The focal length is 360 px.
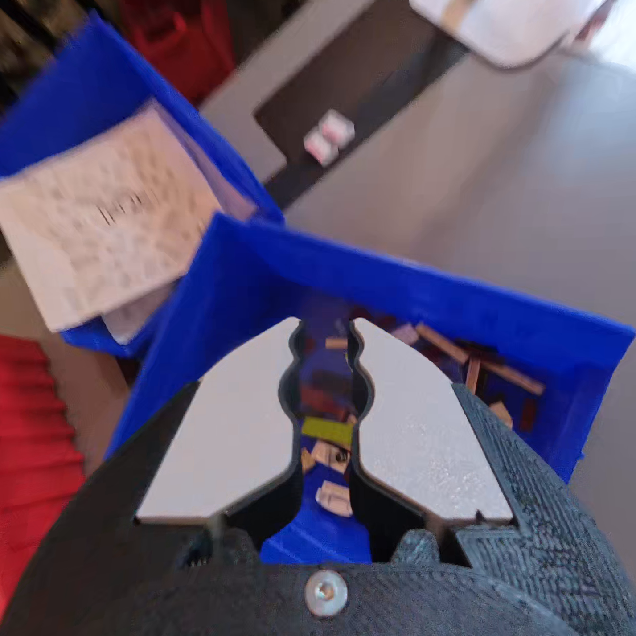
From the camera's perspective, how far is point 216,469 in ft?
0.23

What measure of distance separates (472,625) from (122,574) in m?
0.05

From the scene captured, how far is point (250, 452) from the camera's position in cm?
7.3

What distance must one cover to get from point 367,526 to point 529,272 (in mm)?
287

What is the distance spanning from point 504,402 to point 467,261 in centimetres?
12.3

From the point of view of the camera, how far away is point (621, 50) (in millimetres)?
312

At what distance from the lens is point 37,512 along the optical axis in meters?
0.30

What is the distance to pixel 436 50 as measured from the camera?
37.5 centimetres

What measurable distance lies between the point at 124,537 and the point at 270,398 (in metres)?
0.04

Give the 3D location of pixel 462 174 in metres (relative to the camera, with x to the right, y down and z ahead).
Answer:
(0.133, -0.128, 0.335)

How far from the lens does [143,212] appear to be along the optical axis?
37.8 cm

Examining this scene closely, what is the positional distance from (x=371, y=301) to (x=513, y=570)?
269mm

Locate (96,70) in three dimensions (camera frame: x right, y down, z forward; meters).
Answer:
(-0.239, -0.265, 0.424)

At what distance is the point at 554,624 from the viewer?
4.3cm

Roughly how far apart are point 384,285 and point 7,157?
0.46 metres

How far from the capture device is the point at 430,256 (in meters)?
0.33

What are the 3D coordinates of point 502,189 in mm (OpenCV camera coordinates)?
(162, -109, 319)

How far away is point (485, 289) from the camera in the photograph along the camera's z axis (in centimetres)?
20.5
